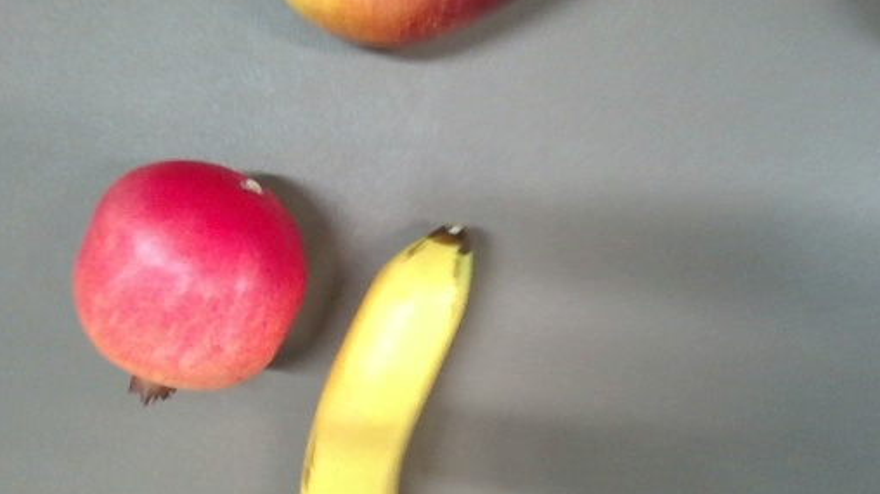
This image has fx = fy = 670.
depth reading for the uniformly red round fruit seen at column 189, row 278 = 20.5 centimeters
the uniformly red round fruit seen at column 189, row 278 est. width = 7.4 centimeters
